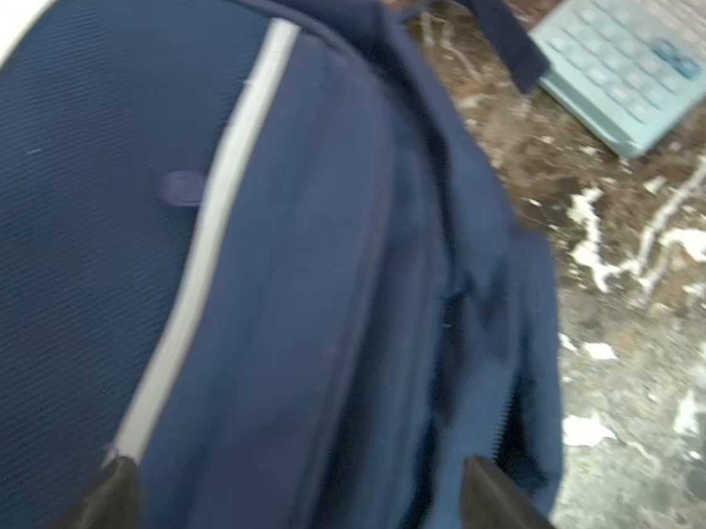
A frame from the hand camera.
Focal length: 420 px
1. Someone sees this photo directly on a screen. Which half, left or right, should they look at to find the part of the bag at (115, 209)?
left
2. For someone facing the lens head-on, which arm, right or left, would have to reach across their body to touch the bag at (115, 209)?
left
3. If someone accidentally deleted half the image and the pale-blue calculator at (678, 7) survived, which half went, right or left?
left
